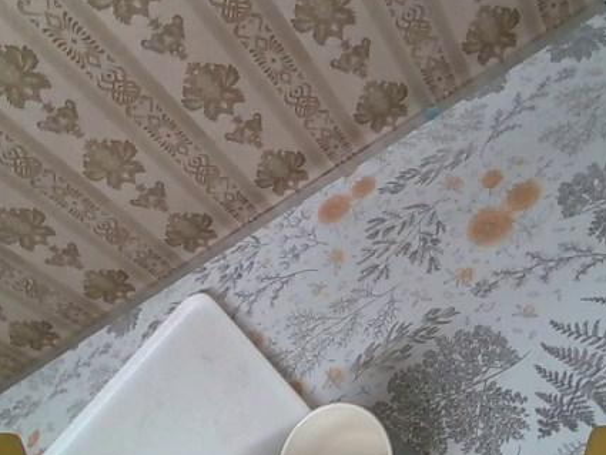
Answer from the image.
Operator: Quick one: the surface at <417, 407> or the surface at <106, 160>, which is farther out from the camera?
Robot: the surface at <106, 160>
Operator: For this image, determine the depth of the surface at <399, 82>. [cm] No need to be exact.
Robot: 64 centimeters
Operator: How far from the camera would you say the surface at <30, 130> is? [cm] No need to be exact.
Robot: 58 centimeters
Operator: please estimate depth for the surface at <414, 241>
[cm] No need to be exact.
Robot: 54 centimeters
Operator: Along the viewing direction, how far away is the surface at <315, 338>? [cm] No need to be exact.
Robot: 54 centimeters
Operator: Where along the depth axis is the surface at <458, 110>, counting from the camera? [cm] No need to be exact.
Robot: 61 centimeters
